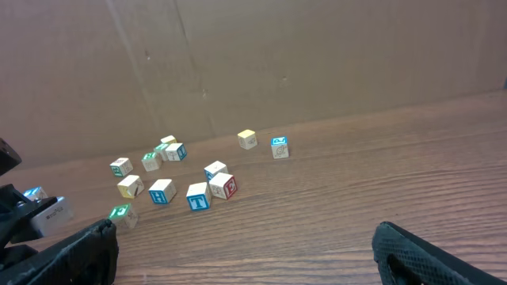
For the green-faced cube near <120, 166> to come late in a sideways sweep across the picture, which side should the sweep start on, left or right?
Right.

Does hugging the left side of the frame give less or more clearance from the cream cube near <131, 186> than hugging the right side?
Less.

